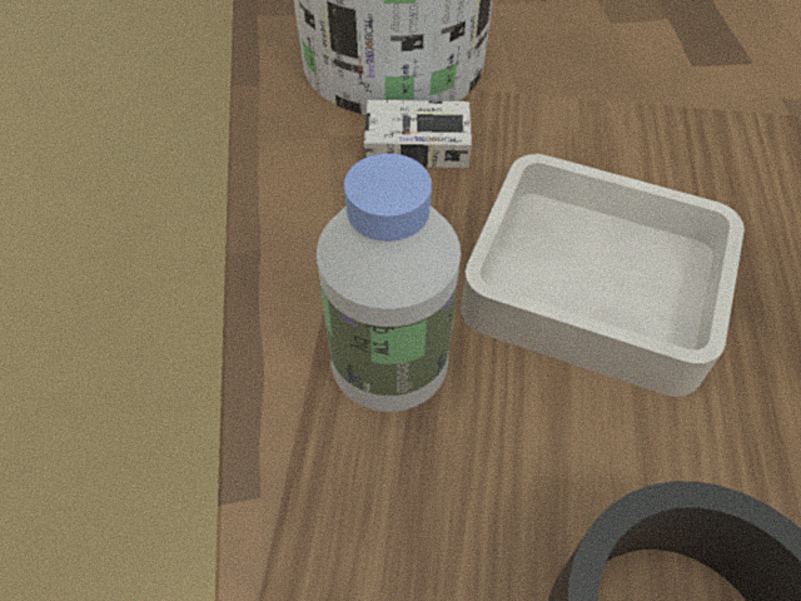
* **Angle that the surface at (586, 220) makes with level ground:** 0°
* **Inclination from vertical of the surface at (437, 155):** 0°
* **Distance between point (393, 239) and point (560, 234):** 15.8 centimeters
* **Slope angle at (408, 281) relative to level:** 58°
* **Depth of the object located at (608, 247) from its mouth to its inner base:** 2.3 centimeters
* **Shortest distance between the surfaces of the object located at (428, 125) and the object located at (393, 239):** 10.2 centimeters
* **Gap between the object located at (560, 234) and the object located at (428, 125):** 3.2 centimeters
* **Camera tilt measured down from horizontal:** 54°
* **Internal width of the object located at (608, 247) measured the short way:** 8.8 centimeters
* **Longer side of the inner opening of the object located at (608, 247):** 10.5 centimeters
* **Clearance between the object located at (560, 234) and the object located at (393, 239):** 1.5 centimeters
